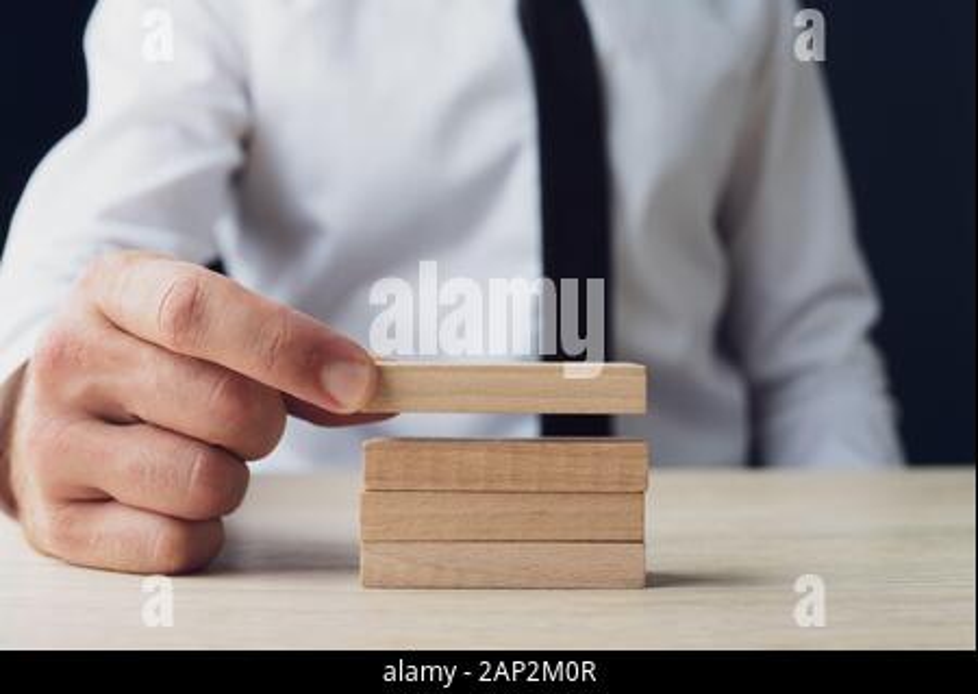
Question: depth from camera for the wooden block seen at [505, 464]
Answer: 544 millimetres

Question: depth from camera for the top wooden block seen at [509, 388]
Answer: 531 millimetres

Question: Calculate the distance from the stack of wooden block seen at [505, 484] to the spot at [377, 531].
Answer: 37 millimetres

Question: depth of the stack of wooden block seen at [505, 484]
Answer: 544 millimetres

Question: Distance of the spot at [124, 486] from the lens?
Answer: 578 millimetres

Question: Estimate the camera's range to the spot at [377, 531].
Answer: 549 millimetres

